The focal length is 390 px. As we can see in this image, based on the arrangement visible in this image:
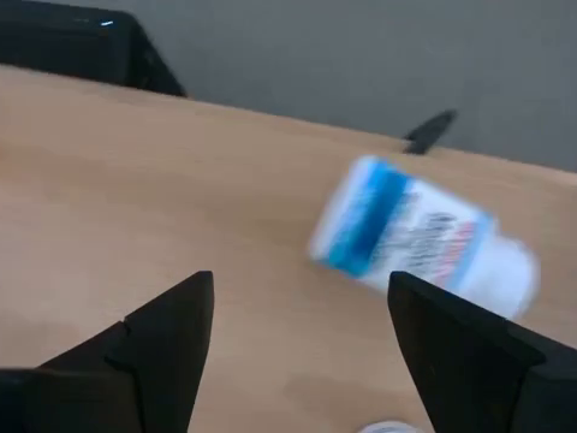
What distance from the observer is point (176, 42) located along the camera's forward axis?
1178 mm

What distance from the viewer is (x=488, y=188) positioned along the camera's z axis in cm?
19.9

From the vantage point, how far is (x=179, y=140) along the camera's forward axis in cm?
19.4

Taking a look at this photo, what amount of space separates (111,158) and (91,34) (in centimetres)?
62.4

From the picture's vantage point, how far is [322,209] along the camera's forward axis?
196 mm

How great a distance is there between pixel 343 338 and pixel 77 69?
70.5 cm

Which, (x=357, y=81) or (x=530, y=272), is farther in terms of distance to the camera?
(x=357, y=81)

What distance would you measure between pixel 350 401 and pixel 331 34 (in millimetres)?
1203

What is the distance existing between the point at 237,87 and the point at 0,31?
62.7 cm

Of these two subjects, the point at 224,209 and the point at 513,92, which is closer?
the point at 224,209

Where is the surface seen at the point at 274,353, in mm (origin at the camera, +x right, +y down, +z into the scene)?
(-7, 68, 193)

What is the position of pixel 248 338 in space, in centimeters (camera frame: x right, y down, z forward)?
(-2.0, 6.1, 19.3)

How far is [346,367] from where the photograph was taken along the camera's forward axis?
0.194 metres

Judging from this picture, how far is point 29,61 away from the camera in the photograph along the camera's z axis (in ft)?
2.200

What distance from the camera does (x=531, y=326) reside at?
0.198 m

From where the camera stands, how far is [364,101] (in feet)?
3.933

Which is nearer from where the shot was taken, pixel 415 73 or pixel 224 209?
pixel 224 209

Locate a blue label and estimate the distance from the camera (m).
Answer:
(423, 241), 0.154 m
